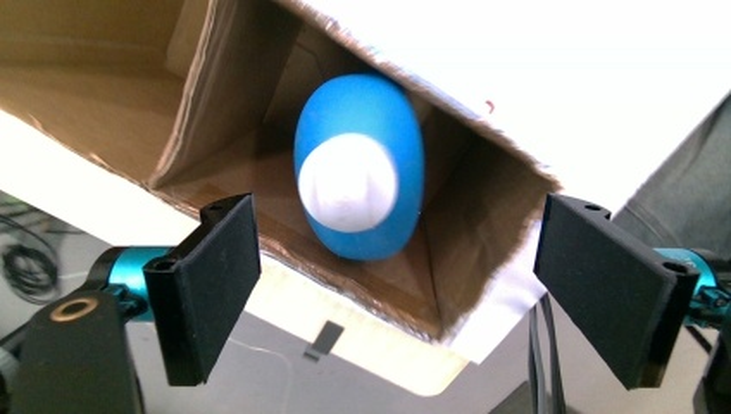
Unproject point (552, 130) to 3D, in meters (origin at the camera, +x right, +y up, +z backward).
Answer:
(0.150, 0.062, -0.299)

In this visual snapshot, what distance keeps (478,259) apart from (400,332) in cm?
23.4

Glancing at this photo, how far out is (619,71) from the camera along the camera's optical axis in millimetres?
279

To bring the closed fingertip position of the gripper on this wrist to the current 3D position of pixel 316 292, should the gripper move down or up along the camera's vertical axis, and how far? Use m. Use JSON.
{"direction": "down", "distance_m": 0.080}

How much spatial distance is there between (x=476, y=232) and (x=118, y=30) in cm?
25.3

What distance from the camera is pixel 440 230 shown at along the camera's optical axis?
0.26 meters

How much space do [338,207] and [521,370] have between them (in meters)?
1.26

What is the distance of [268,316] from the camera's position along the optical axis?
404 millimetres

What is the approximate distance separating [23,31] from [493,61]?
0.935 ft

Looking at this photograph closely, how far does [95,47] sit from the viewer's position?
22.4 centimetres

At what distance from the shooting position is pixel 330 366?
1.25 m

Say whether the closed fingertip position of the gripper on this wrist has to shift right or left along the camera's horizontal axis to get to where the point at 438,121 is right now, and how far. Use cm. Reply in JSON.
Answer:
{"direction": "right", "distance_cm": 4.9}

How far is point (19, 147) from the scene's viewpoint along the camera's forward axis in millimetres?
343

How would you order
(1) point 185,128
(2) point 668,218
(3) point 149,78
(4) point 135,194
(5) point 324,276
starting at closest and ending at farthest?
(1) point 185,128 → (5) point 324,276 → (3) point 149,78 → (4) point 135,194 → (2) point 668,218

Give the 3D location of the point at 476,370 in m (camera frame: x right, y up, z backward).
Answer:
(0.349, -0.513, -1.173)

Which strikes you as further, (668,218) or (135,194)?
(668,218)

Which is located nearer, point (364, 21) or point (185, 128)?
point (185, 128)

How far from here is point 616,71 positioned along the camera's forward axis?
28.0 centimetres

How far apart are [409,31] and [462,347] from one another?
0.989ft

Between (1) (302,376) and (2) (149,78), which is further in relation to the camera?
(1) (302,376)

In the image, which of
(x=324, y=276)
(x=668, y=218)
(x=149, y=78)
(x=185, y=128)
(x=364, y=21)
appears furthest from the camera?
(x=668, y=218)

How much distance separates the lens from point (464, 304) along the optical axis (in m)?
0.18

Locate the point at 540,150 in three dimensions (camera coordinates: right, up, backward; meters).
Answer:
(0.143, 0.046, -0.306)

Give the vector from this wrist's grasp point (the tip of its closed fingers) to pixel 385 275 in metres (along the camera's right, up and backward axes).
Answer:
(0.001, -0.029, -0.087)

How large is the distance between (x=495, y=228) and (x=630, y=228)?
336 mm

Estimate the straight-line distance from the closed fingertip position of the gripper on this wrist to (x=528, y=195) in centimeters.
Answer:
8.0

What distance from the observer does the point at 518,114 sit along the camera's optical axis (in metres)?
0.30
